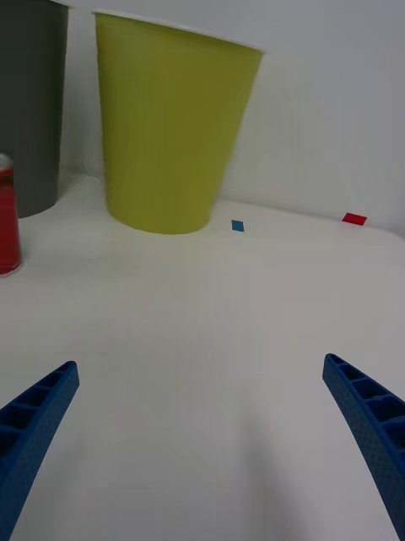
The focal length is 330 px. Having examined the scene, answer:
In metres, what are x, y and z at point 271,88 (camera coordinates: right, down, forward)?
(0.108, -0.282, 0.506)

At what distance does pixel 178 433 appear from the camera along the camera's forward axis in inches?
8.62

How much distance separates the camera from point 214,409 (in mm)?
240

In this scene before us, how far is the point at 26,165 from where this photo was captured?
380 millimetres

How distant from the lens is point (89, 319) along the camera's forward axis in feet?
0.95

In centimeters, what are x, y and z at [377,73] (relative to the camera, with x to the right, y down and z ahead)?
(26.6, -29.8, 49.5)

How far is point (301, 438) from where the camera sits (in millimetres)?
233

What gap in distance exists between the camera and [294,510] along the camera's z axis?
0.19m

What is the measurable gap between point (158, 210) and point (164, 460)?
299 mm

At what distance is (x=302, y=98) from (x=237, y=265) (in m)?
0.30

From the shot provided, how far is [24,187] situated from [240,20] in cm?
37.2

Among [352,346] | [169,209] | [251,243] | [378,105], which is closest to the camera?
[352,346]

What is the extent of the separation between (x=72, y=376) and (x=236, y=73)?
1.139 ft

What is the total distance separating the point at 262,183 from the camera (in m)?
0.59

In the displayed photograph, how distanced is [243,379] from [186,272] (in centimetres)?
15.2

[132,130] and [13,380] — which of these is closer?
[13,380]

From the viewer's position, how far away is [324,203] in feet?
2.01

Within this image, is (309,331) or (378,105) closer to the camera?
(309,331)

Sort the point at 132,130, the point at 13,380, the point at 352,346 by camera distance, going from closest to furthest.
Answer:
the point at 13,380 → the point at 352,346 → the point at 132,130

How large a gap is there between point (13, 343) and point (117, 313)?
8.6 centimetres

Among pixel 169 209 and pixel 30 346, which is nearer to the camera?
pixel 30 346

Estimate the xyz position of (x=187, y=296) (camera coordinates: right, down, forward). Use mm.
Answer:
(-14, 26, 345)

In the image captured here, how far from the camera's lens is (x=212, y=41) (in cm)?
31.9
